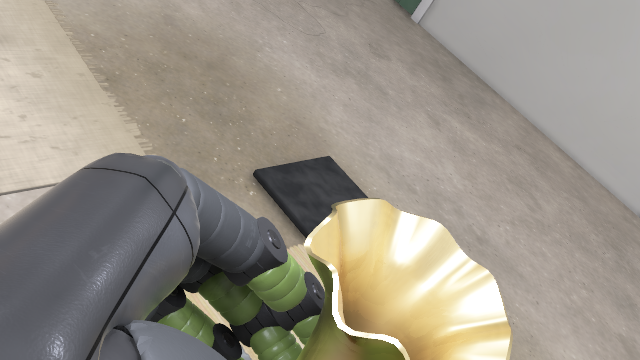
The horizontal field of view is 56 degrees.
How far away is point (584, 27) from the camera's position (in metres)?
2.435

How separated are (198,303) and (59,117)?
1.517 feet

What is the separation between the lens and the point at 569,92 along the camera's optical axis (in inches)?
98.74

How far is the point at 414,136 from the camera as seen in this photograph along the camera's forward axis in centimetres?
189.1

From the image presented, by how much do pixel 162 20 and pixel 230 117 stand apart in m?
0.399

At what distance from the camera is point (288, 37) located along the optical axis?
196.8 cm

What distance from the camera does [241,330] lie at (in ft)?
0.649

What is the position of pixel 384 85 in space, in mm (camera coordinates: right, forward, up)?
(224, 2081, 329)

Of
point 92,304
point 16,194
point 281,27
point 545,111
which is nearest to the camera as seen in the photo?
point 92,304

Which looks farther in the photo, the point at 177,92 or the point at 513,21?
the point at 513,21

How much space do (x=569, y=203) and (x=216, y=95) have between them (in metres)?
1.358

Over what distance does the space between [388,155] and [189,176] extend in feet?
5.160

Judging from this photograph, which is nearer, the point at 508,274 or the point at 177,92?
the point at 177,92

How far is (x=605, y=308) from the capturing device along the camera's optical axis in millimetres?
1682

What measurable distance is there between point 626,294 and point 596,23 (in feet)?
3.785

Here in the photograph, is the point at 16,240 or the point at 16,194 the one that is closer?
the point at 16,240

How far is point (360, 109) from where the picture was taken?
183.7cm

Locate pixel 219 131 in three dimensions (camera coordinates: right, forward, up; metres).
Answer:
(-0.230, 1.368, 0.111)

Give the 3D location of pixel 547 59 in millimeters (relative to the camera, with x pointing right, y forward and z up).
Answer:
(967, 2543, 512)

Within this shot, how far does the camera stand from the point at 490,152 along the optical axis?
6.951ft

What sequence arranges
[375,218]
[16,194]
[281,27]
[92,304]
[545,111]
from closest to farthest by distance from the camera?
1. [92,304]
2. [375,218]
3. [16,194]
4. [281,27]
5. [545,111]

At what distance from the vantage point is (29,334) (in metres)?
0.079

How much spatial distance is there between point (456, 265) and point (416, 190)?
1.474 metres
